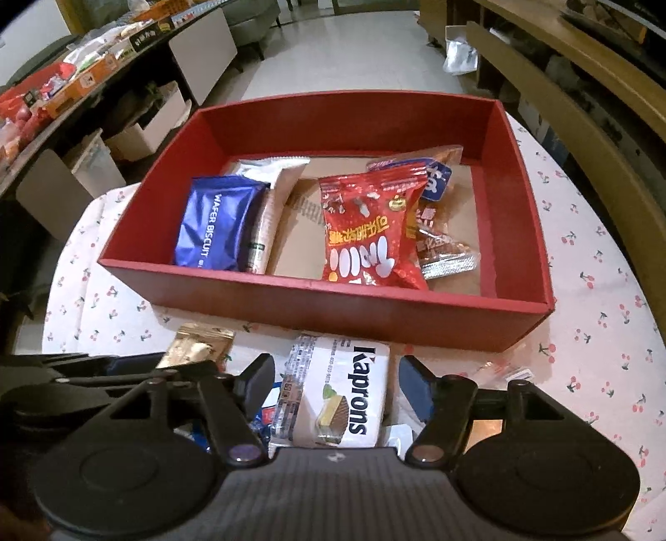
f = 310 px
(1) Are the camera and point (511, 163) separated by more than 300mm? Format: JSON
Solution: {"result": false}
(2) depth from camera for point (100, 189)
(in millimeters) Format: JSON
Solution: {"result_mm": 495}
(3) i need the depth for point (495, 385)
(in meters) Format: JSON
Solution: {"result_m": 0.168}
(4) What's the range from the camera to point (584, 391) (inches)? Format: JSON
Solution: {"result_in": 6.0}
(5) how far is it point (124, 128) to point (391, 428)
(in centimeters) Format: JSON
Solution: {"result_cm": 90.0}
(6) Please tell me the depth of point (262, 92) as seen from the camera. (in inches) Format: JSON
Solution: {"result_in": 39.0}
